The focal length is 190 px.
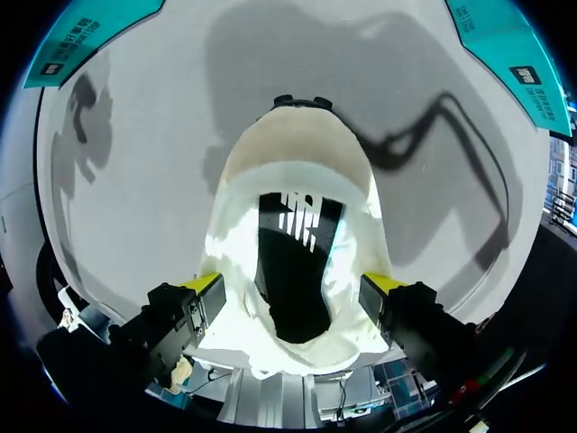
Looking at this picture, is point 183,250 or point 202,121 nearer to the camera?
point 202,121

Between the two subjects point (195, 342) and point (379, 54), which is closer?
point (195, 342)

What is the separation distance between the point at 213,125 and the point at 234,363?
41.4 cm

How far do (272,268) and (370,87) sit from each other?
0.177m

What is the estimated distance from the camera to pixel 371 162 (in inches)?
6.37

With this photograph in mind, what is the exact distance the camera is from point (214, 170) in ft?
0.539

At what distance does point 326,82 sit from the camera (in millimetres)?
139

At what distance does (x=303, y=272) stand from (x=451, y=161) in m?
0.201

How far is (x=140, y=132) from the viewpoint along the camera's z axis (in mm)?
148

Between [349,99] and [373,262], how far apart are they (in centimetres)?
13.4

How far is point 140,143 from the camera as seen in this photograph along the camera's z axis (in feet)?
0.499

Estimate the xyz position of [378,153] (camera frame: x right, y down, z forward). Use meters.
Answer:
(0.079, -0.050, 0.159)

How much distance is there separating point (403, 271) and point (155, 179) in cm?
30.9

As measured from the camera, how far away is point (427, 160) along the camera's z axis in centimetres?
15.9

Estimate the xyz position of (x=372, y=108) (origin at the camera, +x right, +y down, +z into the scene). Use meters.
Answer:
(0.072, -0.089, 0.145)

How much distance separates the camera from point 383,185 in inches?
6.63

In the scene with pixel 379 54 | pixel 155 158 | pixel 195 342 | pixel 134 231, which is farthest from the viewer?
pixel 134 231

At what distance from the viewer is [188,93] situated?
139mm

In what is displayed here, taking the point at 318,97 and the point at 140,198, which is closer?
the point at 318,97

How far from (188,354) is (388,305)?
17.36 inches

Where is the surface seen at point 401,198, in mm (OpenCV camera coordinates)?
(111, -10, 172)

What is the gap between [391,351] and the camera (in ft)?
0.894

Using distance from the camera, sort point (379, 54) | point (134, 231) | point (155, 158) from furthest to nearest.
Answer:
1. point (134, 231)
2. point (155, 158)
3. point (379, 54)
